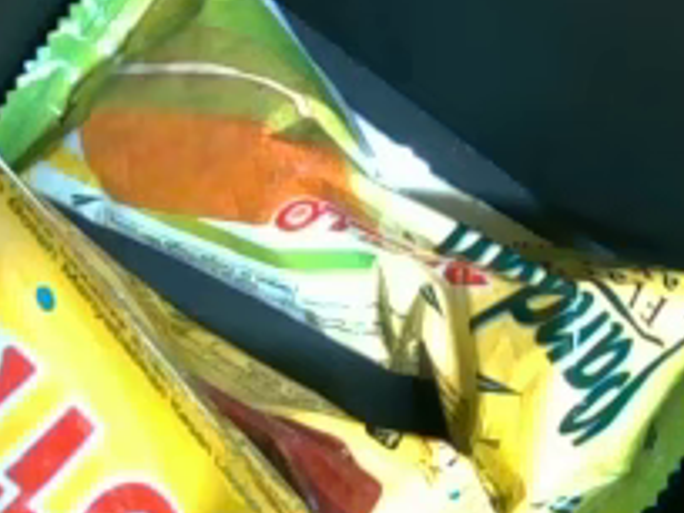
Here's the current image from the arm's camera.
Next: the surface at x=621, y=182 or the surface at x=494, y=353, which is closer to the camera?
the surface at x=494, y=353

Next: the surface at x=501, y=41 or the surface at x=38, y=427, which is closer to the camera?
the surface at x=38, y=427

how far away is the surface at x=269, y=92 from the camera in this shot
roughly 16.7 centimetres

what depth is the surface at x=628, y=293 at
roughly 15.9 centimetres

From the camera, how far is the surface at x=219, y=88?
roughly 16.8 centimetres

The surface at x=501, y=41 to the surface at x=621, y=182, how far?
roughly 3.2 centimetres

